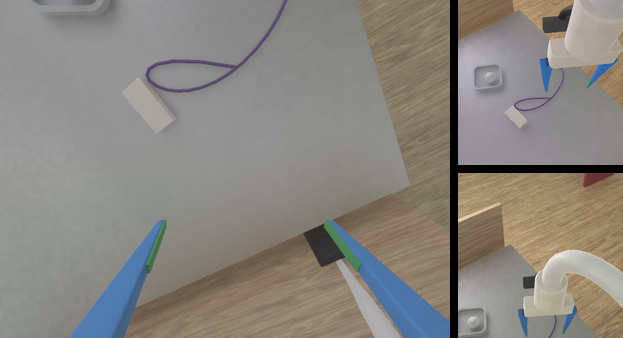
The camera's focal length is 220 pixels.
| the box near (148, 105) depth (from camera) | 36 cm |
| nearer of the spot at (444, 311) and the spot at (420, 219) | the spot at (444, 311) |
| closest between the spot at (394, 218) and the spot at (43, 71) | the spot at (43, 71) |
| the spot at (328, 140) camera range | 41 cm |
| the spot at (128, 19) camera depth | 34 cm |
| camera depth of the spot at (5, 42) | 35 cm |
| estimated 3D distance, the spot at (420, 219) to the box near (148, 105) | 58 cm |
